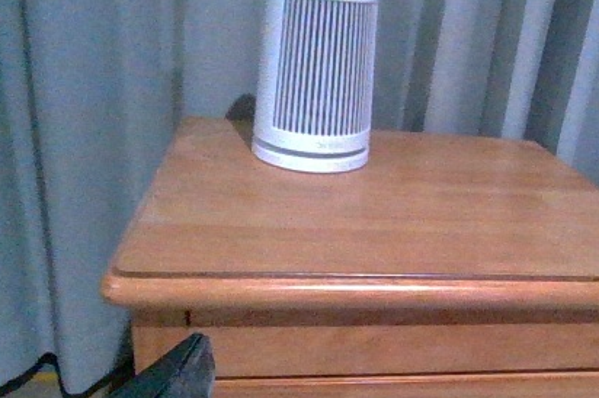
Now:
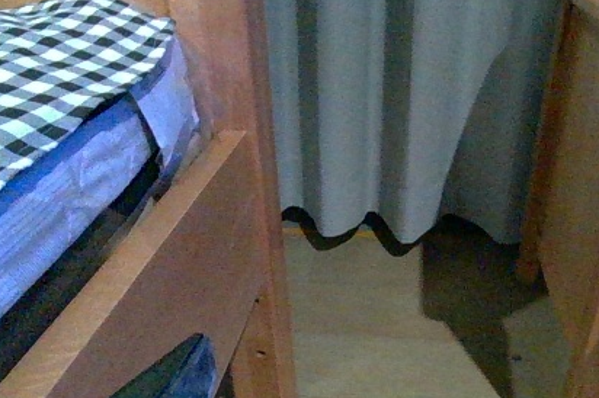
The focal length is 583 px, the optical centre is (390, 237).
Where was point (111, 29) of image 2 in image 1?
out of view
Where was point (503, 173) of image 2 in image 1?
hidden
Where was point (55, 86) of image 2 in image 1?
out of view
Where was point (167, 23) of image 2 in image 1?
out of view
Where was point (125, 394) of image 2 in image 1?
on the gripper
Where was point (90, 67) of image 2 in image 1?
out of view
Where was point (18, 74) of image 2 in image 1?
out of view
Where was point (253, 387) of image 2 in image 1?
out of view
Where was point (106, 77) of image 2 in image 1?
out of view
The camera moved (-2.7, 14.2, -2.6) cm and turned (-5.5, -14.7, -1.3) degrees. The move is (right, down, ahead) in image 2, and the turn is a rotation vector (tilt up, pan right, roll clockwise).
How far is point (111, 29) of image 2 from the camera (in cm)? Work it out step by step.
Match in image 1: out of view, so can't triangulate
Estimated depth ≈ 36.4 cm
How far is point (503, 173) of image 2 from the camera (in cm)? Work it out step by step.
Match in image 1: hidden, so can't triangulate
Estimated depth ≈ 93.3 cm
